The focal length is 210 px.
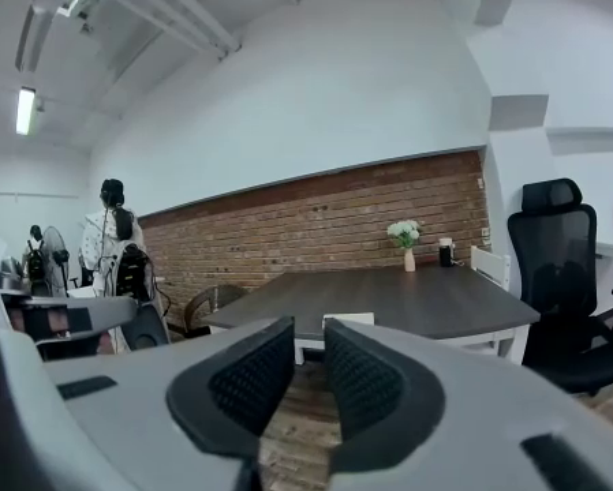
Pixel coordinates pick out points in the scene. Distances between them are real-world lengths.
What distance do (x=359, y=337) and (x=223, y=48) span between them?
230.6cm

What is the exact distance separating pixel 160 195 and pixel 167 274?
0.910 meters

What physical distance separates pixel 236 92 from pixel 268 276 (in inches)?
60.45

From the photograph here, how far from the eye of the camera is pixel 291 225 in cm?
149.4

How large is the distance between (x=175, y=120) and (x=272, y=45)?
1217mm

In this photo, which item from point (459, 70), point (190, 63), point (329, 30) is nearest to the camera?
point (459, 70)

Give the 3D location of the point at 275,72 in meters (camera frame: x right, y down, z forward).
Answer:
(-0.245, -1.294, 1.230)

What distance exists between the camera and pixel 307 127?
3.969 ft

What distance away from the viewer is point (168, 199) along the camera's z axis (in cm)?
179.0

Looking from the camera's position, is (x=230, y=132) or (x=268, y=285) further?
(x=230, y=132)

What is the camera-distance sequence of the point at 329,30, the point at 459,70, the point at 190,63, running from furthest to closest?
the point at 190,63, the point at 329,30, the point at 459,70

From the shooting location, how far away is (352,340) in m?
0.091

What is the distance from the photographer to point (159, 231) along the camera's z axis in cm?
211.6

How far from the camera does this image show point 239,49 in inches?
51.56

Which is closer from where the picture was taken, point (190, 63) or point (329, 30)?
point (329, 30)

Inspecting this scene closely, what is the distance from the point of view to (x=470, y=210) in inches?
41.60

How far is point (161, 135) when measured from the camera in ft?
5.763

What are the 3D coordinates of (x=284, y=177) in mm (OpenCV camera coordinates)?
(-147, -449, 1320)

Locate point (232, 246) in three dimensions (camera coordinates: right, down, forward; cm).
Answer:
(-62.9, 1.4, 171.6)

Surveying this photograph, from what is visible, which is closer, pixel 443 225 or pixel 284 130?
pixel 443 225

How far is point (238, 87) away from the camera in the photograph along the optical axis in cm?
135.7

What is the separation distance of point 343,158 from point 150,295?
160.7cm

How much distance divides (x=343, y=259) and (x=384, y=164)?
0.687m
